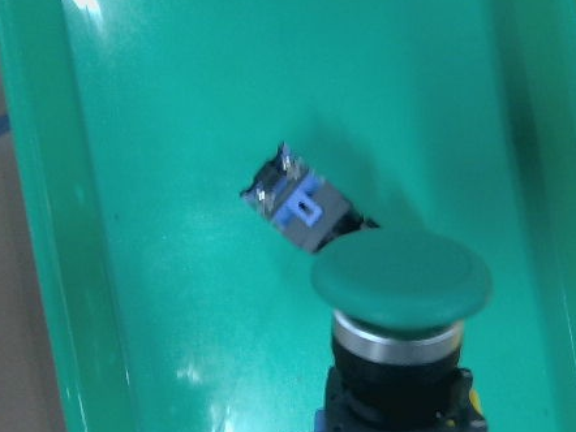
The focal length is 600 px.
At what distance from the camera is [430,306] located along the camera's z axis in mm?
127

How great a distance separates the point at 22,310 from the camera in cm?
30.6

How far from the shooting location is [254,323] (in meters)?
0.29

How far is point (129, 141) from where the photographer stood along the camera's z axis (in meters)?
0.30

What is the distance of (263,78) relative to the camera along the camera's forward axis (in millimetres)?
287

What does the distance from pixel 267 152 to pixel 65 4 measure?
0.394 ft

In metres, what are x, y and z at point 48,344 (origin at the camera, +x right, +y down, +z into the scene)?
(-0.116, 0.063, 0.304)

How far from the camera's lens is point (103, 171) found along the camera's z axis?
0.976 feet

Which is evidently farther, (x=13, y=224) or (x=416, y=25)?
(x=13, y=224)

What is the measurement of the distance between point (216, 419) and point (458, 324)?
185 millimetres

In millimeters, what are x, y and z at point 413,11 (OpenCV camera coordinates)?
(58, -94, 277)

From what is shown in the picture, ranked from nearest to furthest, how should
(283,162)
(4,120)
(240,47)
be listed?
(283,162), (240,47), (4,120)

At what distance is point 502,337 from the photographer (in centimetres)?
26.6

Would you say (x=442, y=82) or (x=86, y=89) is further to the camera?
(x=86, y=89)

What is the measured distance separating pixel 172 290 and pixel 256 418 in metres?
0.07

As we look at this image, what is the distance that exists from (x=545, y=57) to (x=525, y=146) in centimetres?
3.9

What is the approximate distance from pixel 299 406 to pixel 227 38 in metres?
0.18

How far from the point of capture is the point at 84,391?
276 millimetres

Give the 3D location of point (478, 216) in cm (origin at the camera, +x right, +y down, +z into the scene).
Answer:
(8.7, 0.0, 26.9)

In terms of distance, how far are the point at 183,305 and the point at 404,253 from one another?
169 millimetres

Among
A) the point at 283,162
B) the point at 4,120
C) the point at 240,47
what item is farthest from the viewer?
the point at 4,120

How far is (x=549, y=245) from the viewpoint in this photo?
0.862 ft
